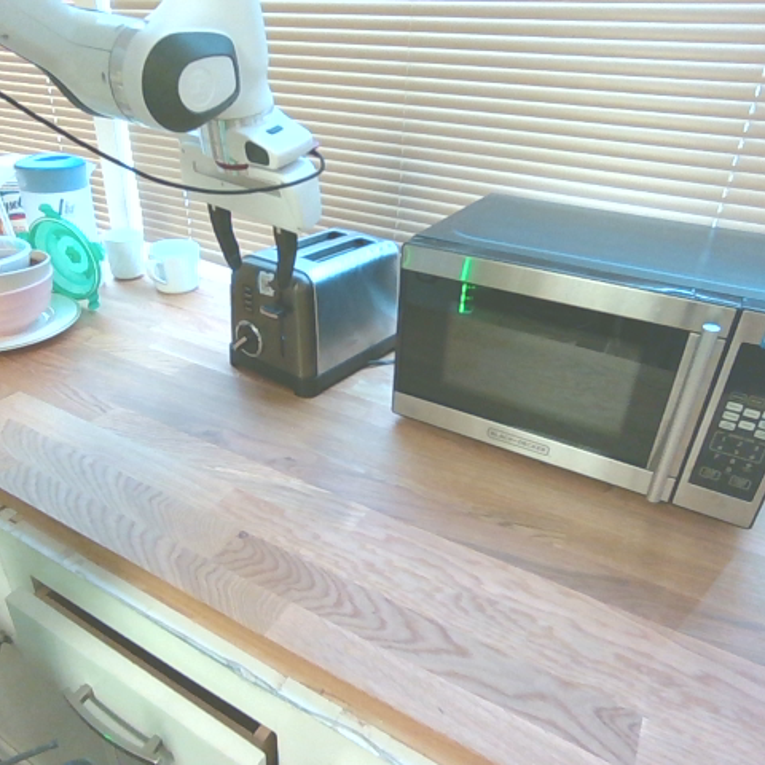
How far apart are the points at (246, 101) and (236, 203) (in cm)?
13.0
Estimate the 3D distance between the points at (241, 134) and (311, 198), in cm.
9.8
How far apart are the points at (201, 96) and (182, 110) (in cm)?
2.3
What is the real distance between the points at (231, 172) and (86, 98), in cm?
17.1
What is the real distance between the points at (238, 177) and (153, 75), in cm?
18.7
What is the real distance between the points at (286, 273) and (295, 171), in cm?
14.8
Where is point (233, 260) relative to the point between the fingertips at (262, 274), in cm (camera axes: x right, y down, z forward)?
-3.9, -2.0, 0.6
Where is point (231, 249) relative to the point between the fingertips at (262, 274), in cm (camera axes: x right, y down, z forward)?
-3.9, -3.2, -0.5
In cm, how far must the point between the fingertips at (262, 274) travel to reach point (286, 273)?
5.6
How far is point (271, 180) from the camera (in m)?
0.698
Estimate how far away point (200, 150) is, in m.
0.738
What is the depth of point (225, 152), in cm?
67.9
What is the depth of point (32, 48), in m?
0.569
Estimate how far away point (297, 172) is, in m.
0.675
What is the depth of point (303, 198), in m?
0.687
